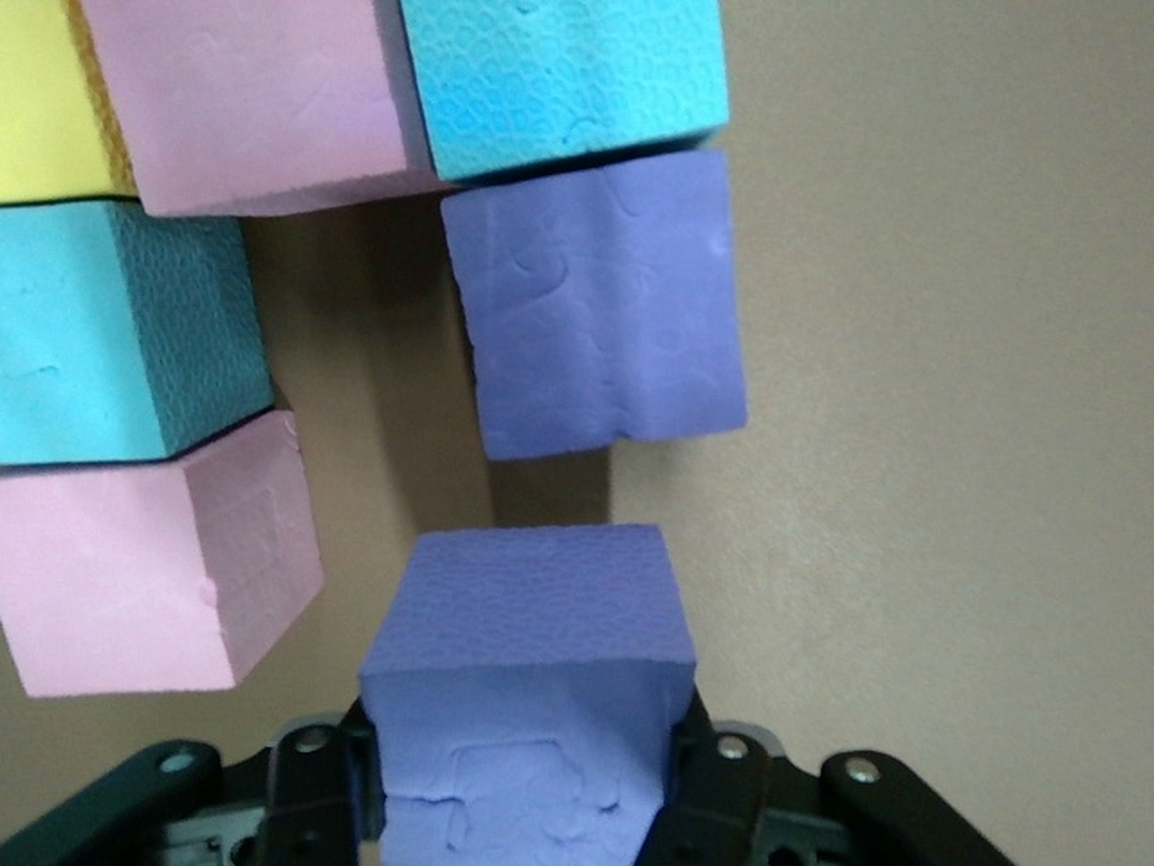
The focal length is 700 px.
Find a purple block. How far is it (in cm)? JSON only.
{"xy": [595, 275], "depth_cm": 14.7}
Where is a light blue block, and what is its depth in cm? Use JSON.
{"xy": [130, 334], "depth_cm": 15.3}
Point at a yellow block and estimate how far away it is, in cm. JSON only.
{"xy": [62, 145], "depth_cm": 14.2}
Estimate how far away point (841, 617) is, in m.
0.225
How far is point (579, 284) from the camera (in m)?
0.147
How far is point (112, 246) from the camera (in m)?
0.148
